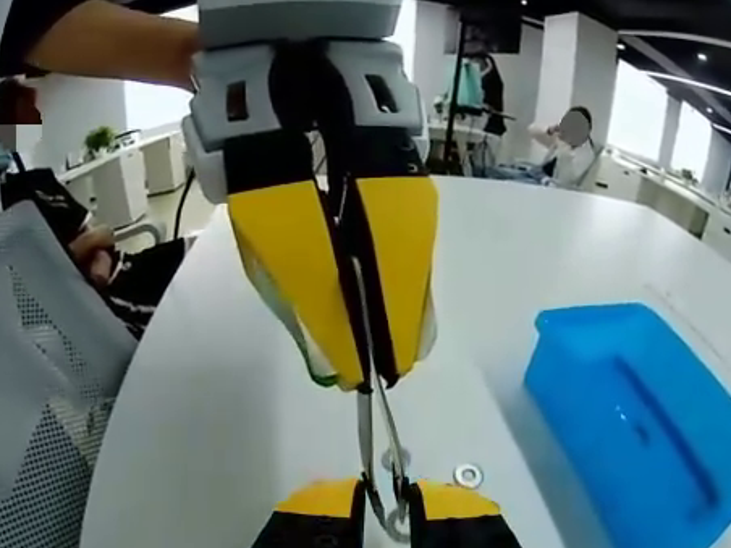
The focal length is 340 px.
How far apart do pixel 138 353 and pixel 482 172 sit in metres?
2.243

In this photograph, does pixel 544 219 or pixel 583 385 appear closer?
pixel 583 385

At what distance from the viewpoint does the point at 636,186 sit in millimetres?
2094

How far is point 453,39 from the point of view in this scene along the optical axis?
1.564 metres

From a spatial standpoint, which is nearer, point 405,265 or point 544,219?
point 405,265

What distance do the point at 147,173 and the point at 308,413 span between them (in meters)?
4.067

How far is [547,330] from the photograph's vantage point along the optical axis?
176 millimetres

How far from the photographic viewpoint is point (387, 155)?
0.296 ft

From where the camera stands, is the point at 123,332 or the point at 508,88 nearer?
the point at 123,332

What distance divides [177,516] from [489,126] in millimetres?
2466

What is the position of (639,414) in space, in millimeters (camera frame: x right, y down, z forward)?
(193, 92, 167)

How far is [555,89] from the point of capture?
307.9 centimetres

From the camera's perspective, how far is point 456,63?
151.7 centimetres

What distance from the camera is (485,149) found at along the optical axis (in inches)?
80.64

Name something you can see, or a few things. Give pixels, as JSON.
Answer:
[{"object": "tweezers", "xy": [376, 435]}]

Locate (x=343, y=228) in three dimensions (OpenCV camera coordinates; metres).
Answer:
(-0.006, -0.012, 0.091)

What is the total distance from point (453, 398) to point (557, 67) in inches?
168.38

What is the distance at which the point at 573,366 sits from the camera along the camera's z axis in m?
0.154
